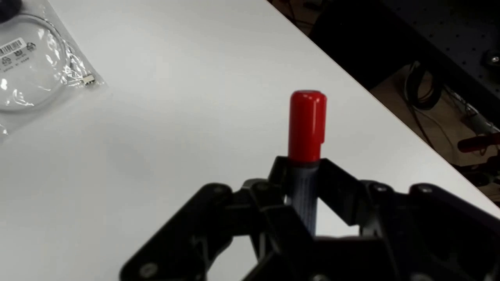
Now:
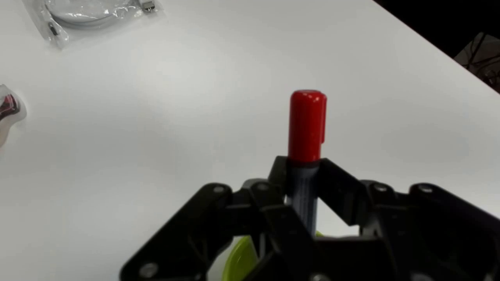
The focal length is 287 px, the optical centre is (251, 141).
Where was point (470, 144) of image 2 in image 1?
hidden
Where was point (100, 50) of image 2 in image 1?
[46, 137]
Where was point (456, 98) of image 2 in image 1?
[389, 153]
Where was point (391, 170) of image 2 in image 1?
hidden
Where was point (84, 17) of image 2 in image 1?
[19, 98]
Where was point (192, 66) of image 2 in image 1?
[144, 146]
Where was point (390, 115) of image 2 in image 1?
hidden
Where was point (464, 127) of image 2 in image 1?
[393, 181]
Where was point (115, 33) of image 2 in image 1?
[58, 115]
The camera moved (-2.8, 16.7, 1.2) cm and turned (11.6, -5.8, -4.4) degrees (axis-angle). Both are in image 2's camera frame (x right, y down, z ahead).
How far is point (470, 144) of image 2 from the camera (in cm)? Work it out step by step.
Same point in image 1: hidden, so can't triangulate
Estimated depth ~ 33.8 cm
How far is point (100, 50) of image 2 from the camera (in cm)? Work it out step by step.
Same point in image 1: (46, 137)
Lens distortion: small
Without the rotation = (46, 137) rotated by (-11.6, 5.8, 4.4) degrees = (84, 180)
Disparity in y = 180 - 50 = 130 px
Pixels from centre = 180 - 141 = 39 px
Depth = (focal length * move down - pixels from centre * move ahead) / disparity = (287 * 16.7 - 39 * 1.2) / 130 = (4792.9 - 46.8) / 130 = 4746.1 / 130 = 36.5 cm
